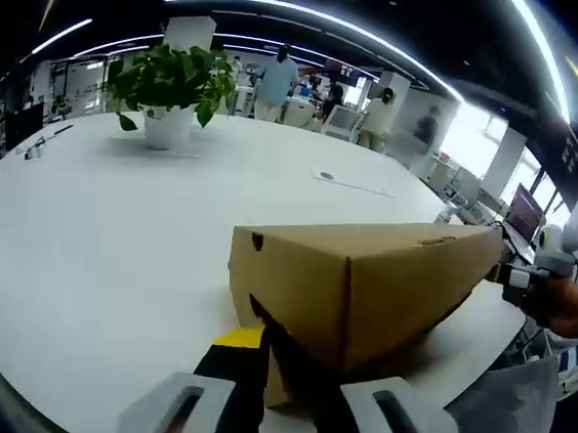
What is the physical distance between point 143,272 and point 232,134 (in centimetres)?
61.0

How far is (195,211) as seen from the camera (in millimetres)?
335

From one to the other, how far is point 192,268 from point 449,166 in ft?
15.250

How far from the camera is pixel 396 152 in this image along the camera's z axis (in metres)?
2.433

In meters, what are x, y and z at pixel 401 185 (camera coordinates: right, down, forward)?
(0.453, -0.129, 0.787)

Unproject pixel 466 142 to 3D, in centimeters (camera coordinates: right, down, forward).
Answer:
(379.1, -165.1, 326.3)

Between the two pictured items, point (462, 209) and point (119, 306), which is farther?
point (462, 209)

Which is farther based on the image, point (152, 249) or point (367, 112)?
point (367, 112)

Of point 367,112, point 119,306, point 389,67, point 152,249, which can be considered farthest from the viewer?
point 389,67

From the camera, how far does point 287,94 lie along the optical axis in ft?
8.354

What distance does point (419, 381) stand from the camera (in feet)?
0.579

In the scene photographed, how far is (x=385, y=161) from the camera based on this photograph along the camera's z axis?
106.5cm

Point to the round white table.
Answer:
(85, 257)

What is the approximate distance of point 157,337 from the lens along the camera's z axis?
0.534 feet

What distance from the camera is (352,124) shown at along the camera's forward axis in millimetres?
2549

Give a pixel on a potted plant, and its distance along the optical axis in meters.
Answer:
[170, 93], 0.375 meters

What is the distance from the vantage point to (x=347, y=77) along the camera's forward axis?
266.7 centimetres

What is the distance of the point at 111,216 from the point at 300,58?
6390 mm

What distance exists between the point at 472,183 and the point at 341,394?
372.1 cm
